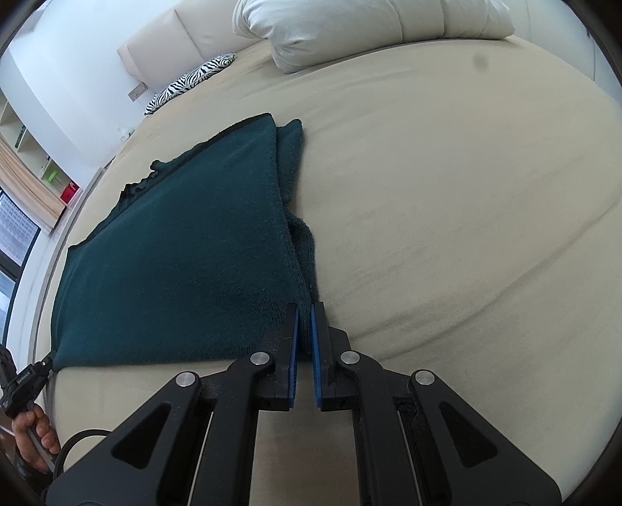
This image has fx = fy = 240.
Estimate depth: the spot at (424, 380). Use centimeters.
6.2
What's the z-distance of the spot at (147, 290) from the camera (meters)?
0.169
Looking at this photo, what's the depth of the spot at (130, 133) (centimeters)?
143.4
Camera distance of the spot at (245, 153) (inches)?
8.4
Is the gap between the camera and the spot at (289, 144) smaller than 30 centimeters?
Yes.
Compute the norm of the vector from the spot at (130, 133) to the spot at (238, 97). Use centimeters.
184.0
